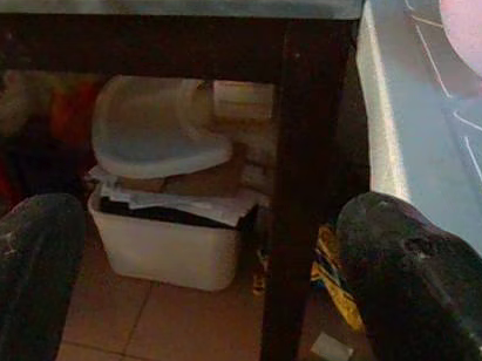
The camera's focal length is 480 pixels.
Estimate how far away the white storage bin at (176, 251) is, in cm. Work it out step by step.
Real span ≈ 28.4 cm
Edge pixels: (97, 228), (234, 269)
Span in the image = √((234 - 97)² + (269 - 228)²) = 143 px
Depth = focal length · real span / span in the image = 480 · 28.4 / 143 = 95.3 cm
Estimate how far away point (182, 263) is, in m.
0.941
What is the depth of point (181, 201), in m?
0.864
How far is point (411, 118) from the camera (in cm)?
23.4
